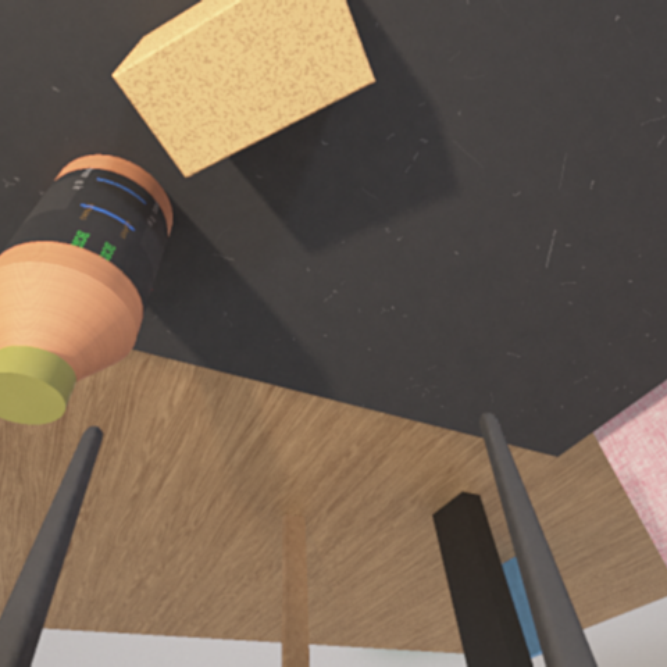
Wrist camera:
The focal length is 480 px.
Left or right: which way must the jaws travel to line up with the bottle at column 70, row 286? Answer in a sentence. Aligning the TCP with the bottle at column 70, row 286 requires a shift to the left.
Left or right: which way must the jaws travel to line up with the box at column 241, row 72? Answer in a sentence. Aligning the TCP with the box at column 241, row 72 requires a shift to the left.
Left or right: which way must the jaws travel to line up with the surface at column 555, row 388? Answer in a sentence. Aligning the TCP with the surface at column 555, row 388 requires a shift to the right.
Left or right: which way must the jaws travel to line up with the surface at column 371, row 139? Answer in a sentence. Aligning the TCP with the surface at column 371, row 139 requires a shift to the right.
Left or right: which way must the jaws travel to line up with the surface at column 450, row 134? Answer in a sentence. Aligning the TCP with the surface at column 450, row 134 requires a shift to the right.
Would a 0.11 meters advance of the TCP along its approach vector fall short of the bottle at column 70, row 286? no
